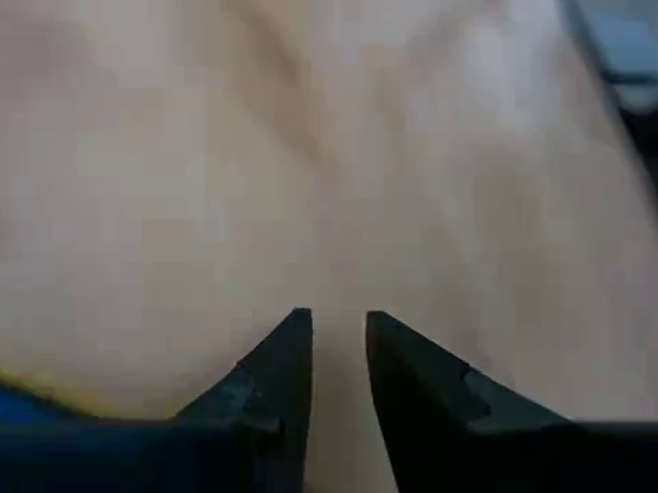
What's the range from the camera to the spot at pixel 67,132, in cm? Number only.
10.7

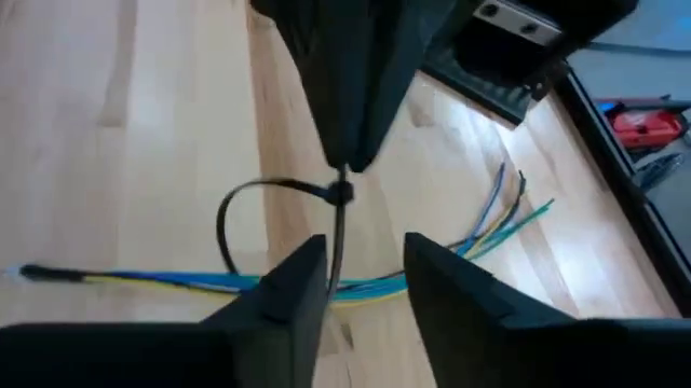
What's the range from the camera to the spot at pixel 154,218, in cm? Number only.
22.5

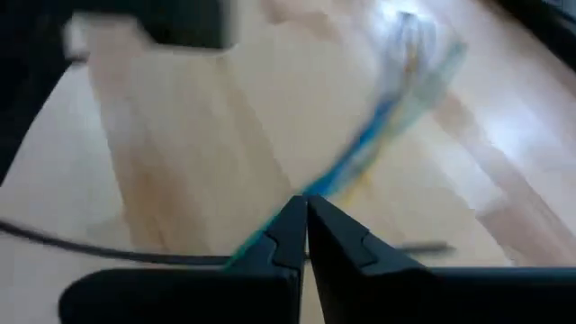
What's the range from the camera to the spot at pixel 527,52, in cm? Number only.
23.4

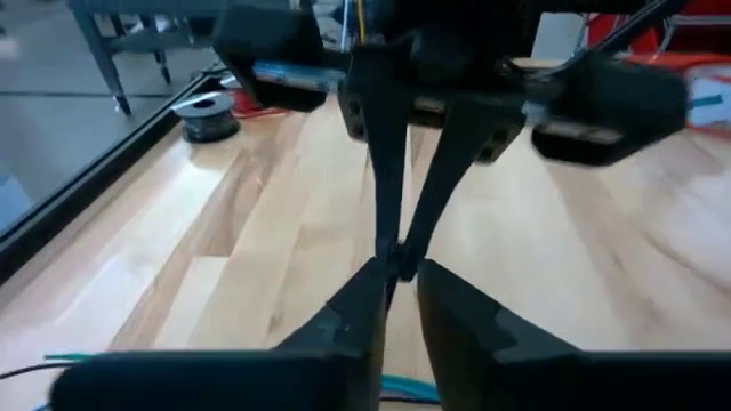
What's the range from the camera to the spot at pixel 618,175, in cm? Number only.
37.1

